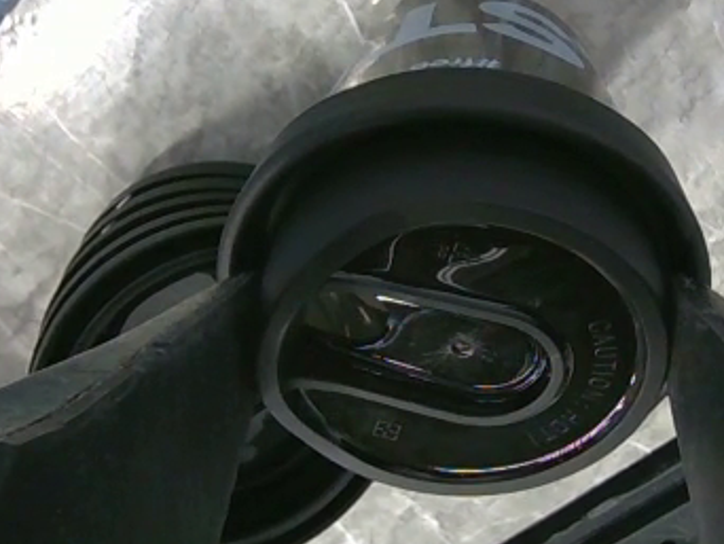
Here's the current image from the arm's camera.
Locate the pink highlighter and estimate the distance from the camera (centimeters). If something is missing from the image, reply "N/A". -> N/A
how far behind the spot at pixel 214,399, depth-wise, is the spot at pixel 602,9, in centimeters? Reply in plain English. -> 7.5 cm more distance.
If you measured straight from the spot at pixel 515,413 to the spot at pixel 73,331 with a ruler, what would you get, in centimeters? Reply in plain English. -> Looks like 10.1 cm.
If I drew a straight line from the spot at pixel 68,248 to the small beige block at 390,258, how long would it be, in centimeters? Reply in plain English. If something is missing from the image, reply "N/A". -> N/A
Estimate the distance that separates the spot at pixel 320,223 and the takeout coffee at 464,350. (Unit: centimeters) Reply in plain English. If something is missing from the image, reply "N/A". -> Straight line: 3.5 cm.
